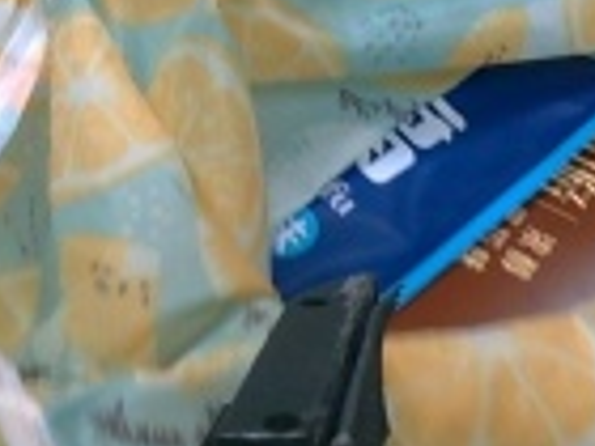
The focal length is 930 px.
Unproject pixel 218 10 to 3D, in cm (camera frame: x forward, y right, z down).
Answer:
(22.3, -1.7, -4.9)

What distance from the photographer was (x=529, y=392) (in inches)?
4.71

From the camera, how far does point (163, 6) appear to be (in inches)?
8.77

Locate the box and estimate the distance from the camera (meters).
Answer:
[584,197], 0.231 meters

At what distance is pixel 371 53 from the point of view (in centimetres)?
24.0

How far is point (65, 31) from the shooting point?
207 millimetres

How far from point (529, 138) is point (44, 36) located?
0.12m

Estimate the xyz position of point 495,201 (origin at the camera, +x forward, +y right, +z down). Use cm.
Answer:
(23.1, 5.0, -0.5)

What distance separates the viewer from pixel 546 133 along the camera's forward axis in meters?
0.24

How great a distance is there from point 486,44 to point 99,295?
12.4cm

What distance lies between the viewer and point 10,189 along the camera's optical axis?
198 mm

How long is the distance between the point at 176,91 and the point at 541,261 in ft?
0.31

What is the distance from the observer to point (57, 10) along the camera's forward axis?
0.703ft

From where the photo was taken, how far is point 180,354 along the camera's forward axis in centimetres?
16.8

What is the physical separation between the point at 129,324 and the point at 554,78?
143mm
